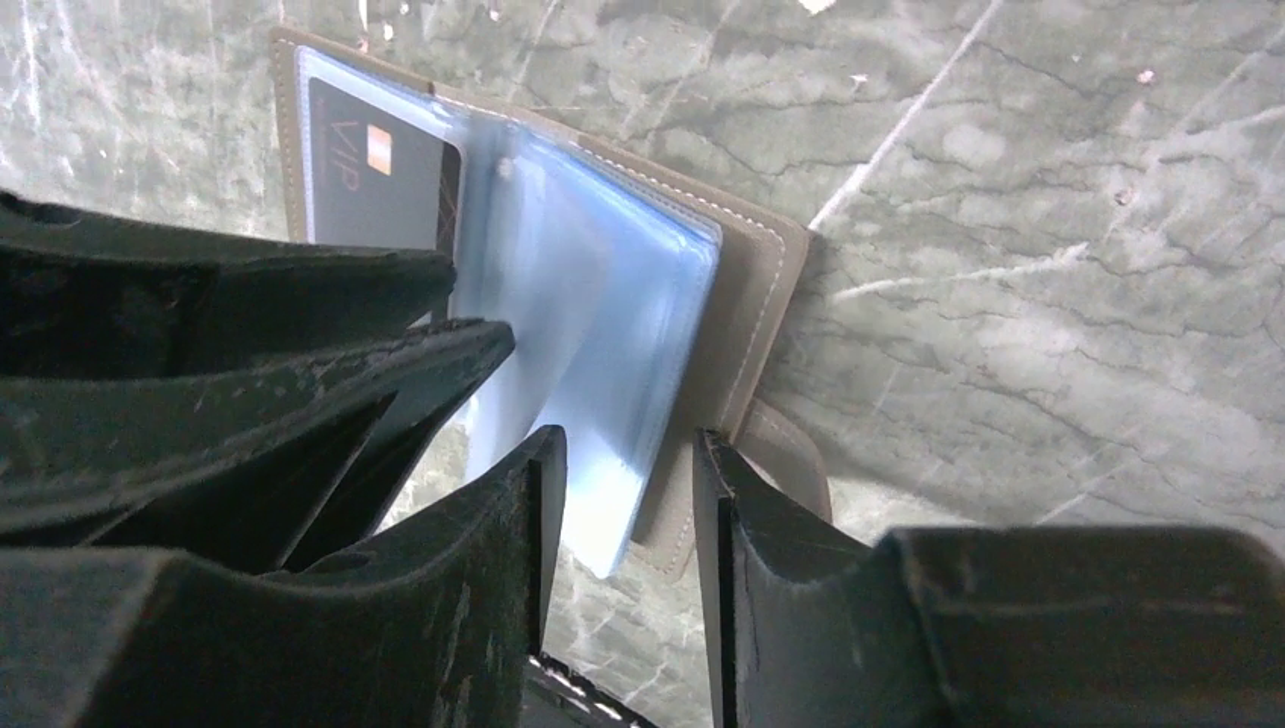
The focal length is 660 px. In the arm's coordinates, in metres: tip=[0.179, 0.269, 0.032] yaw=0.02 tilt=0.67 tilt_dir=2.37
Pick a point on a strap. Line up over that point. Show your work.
Strap: pixel (782, 454)
Spot straight below the gripper: (658, 418)
Error right in the picture ≈ 0.028 m
Error up in the picture ≈ -0.008 m
Picture right, in the arm's axes = (cos(yaw), sin(yaw)) = (cos(0.02), sin(0.02)) = (1.000, 0.020)
Picture up, in the arm's axes = (-sin(yaw), cos(yaw)) = (-0.020, 1.000)
Move = error right × picture right + error up × picture up = 0.028 × (1.000, 0.020) + (-0.008) × (-0.020, 1.000) = (0.028, -0.007) m
Target = tip + move = (0.179, 0.269) + (0.028, -0.007) = (0.207, 0.262) m
Distance to move = √(0.028² + (-0.007)²) = 0.029 m
Already lined up (within 0.02 m)? 0.029 ≥ 0.02, so no
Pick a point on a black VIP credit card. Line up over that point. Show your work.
Black VIP credit card: pixel (385, 167)
Spot straight below the gripper: (658, 418)
Error right in the picture ≈ -0.084 m
Error up in the picture ≈ 0.055 m
Picture right, in the arm's axes = (cos(yaw), sin(yaw)) = (cos(0.02), sin(0.02)) = (1.000, 0.020)
Picture up, in the arm's axes = (-sin(yaw), cos(yaw)) = (-0.020, 1.000)
Move = error right × picture right + error up × picture up = -0.084 × (1.000, 0.020) + 0.055 × (-0.020, 1.000) = (-0.085, 0.053) m
Target = tip + move = (0.179, 0.269) + (-0.085, 0.053) = (0.094, 0.322) m
Distance to move = √((-0.085)² + 0.053²) = 0.100 m
Already lined up (within 0.02 m)? 0.100 ≥ 0.02, so no
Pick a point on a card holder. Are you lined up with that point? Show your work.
Card holder: pixel (511, 135)
Spot straight below the gripper: (658, 418)
Error right in the picture ≈ -0.044 m
Error up in the picture ≈ 0.064 m
Picture right, in the arm's axes = (cos(yaw), sin(yaw)) = (cos(0.02), sin(0.02)) = (1.000, 0.020)
Picture up, in the arm's axes = (-sin(yaw), cos(yaw)) = (-0.020, 1.000)
Move = error right × picture right + error up × picture up = -0.044 × (1.000, 0.020) + 0.064 × (-0.020, 1.000) = (-0.045, 0.063) m
Target = tip + move = (0.179, 0.269) + (-0.045, 0.063) = (0.134, 0.332) m
Distance to move = √((-0.045)² + 0.063²) = 0.077 m
Lined up (within 0.02 m)? 0.077 ≥ 0.02, so no
